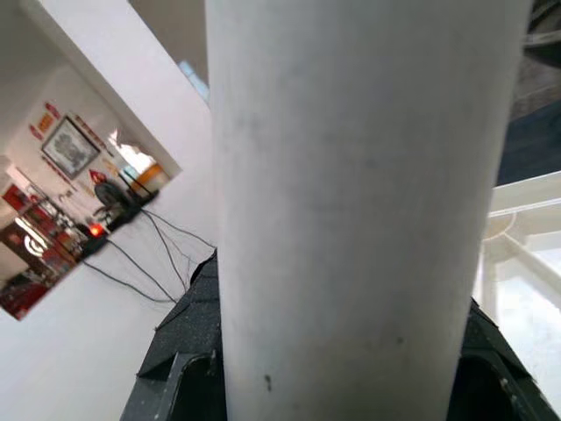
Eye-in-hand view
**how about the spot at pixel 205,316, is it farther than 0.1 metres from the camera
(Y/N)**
N

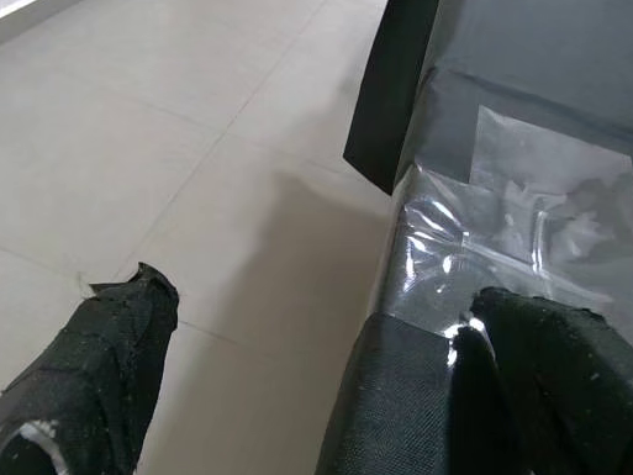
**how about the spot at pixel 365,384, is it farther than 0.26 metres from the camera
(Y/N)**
N

